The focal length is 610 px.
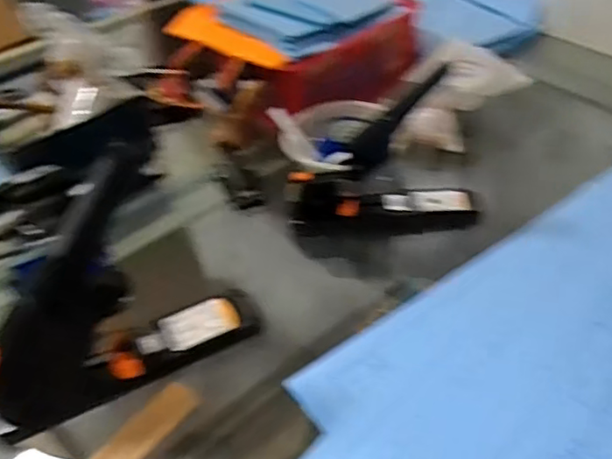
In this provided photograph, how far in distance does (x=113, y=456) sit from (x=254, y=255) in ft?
4.34

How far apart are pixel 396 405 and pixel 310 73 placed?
0.62 meters

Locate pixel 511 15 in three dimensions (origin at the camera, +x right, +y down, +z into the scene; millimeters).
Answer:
(475, -491, 1381)

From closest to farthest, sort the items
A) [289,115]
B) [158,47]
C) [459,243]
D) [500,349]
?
[500,349], [289,115], [459,243], [158,47]

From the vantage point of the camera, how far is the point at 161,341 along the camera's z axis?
0.79 meters

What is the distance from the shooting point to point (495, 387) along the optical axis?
0.69 meters

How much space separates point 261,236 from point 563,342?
1.32 meters

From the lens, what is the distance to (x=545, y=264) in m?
0.85

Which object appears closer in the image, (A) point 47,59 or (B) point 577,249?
(B) point 577,249

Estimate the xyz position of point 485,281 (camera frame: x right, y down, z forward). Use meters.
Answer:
(0.256, 0.074, 0.840)

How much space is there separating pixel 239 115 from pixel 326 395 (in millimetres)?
577

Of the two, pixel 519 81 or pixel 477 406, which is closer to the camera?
pixel 477 406

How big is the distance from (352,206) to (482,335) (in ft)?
0.95

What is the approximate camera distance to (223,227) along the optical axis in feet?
6.67

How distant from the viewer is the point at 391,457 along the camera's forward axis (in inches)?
25.37

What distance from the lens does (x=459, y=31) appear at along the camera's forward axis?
1.38 metres

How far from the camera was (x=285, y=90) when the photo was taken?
1.06 metres

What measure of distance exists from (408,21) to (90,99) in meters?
0.62

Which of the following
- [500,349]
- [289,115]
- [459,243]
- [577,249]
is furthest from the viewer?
[459,243]

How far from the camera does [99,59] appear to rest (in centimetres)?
121.2

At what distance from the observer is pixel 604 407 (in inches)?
25.67

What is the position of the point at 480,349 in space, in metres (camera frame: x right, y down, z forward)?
(0.220, 0.152, 0.741)

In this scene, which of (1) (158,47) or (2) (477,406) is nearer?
(2) (477,406)
